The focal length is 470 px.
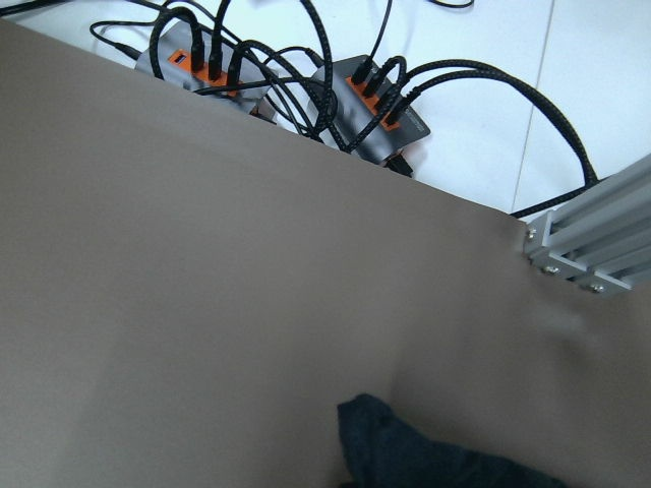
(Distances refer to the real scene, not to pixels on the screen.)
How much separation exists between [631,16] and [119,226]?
577mm

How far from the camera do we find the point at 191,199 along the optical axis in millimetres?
274

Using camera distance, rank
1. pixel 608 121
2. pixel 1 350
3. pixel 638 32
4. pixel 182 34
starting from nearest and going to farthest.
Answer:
pixel 1 350 < pixel 182 34 < pixel 608 121 < pixel 638 32

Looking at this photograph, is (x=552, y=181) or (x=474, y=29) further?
(x=474, y=29)

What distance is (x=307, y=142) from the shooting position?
0.301 m

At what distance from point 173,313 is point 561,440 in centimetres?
23.3

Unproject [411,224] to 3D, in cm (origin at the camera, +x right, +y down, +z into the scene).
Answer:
(5.4, -1.4, 29.8)

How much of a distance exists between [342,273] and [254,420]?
0.307 feet

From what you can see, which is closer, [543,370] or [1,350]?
[1,350]

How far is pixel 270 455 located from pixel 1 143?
0.736 feet

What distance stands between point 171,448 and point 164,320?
0.064 metres

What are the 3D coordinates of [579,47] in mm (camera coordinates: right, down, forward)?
(262, -207, 488)

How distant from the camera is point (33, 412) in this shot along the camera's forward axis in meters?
0.225

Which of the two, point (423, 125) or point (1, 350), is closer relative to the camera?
point (1, 350)

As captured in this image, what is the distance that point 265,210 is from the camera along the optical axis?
11.08 inches

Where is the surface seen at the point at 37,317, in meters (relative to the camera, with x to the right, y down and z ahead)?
(-0.146, 0.036, 0.239)

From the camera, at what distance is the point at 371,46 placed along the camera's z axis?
430mm

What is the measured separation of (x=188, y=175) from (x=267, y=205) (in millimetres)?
49

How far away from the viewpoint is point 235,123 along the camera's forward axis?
29.6cm

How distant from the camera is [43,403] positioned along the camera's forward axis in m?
0.228

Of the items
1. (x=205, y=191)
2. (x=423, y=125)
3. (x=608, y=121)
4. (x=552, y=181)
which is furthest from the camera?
(x=608, y=121)

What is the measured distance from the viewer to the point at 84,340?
240 mm

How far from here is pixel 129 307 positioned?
249mm
